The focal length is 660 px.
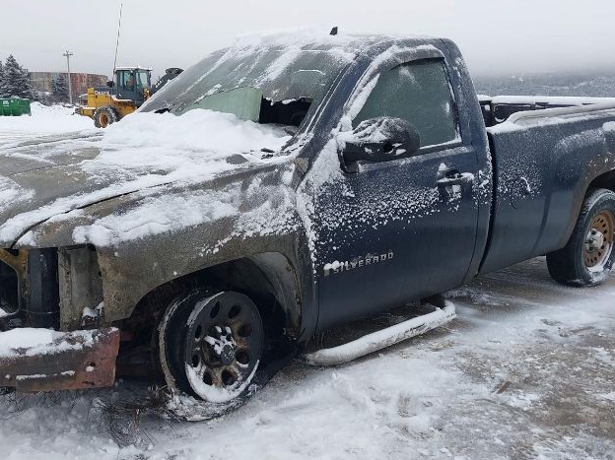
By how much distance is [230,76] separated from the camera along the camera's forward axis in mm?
4043

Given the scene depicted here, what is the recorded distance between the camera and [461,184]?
389 centimetres

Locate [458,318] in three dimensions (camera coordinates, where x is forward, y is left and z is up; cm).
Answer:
(463, -104, -61)

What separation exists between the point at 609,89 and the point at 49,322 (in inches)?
325

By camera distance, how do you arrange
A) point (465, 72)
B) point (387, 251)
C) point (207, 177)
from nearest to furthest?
1. point (207, 177)
2. point (387, 251)
3. point (465, 72)

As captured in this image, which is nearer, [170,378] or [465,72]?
[170,378]

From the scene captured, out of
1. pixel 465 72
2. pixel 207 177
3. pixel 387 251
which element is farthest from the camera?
pixel 465 72

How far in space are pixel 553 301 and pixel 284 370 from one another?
2.43 meters

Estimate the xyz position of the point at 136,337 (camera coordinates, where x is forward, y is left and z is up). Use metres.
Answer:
(3.08, 0.81, -0.51)

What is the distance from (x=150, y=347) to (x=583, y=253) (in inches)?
145

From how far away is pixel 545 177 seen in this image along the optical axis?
4514mm

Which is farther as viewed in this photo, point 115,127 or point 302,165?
point 115,127

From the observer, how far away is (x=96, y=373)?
265cm

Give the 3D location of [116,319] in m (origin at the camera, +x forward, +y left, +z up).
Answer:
(2.60, 0.76, -0.36)

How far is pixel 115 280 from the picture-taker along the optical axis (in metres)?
2.56

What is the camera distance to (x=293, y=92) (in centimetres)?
362

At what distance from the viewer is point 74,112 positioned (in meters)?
45.0

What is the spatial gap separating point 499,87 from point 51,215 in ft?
24.0

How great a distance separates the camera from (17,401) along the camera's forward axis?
10.2 feet

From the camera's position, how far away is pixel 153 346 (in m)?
2.98

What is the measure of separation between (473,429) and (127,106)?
958 inches

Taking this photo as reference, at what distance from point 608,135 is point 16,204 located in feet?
13.8

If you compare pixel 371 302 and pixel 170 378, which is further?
pixel 371 302
